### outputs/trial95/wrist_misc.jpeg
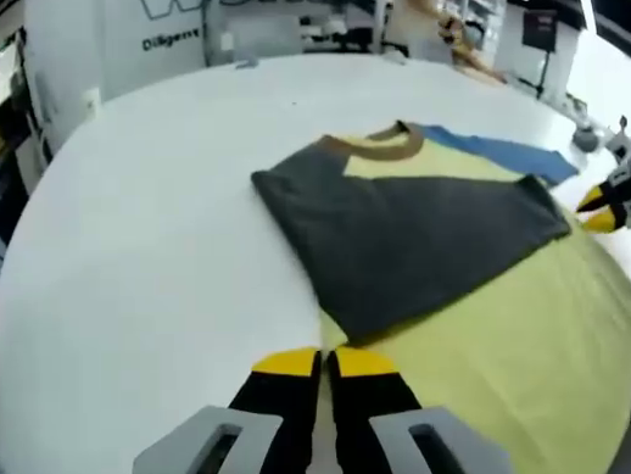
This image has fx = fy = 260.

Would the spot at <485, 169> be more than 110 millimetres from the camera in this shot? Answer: yes
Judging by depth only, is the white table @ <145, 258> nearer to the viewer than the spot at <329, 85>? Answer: yes
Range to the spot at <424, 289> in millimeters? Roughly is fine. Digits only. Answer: 151
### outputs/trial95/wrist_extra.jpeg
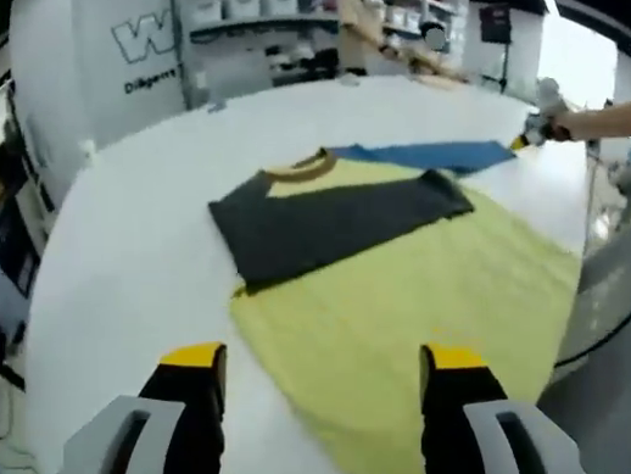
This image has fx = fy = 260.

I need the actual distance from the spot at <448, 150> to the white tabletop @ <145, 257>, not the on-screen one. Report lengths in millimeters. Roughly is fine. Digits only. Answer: 561
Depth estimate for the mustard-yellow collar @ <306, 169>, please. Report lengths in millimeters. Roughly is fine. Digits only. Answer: 392
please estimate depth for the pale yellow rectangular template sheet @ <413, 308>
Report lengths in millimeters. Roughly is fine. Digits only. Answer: 213
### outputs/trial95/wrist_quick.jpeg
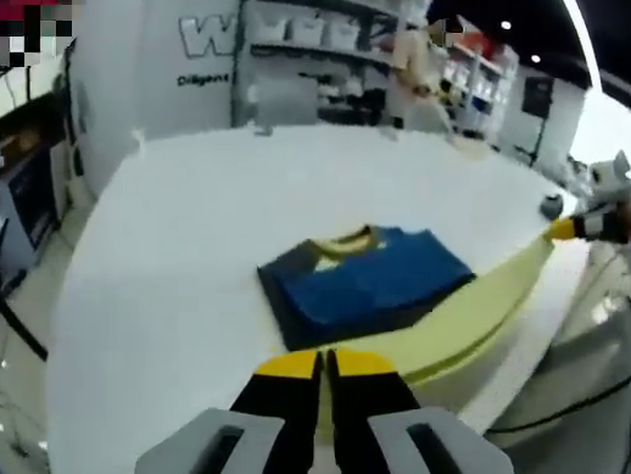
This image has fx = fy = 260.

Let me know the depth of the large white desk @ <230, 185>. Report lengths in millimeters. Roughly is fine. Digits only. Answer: 425
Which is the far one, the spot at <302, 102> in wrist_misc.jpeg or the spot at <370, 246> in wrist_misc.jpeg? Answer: spot at <302, 102> in wrist_misc.jpeg
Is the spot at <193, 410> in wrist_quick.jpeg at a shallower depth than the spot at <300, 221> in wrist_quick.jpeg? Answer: yes
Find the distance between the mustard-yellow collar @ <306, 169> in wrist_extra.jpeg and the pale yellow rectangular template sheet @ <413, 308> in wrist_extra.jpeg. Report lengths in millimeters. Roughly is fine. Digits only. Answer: 265
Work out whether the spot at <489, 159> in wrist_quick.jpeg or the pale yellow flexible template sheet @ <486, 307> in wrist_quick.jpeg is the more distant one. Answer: spot at <489, 159> in wrist_quick.jpeg
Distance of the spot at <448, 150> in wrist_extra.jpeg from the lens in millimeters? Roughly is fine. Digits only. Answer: 460
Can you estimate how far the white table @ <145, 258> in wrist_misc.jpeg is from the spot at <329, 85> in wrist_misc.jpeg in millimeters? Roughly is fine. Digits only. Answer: 488
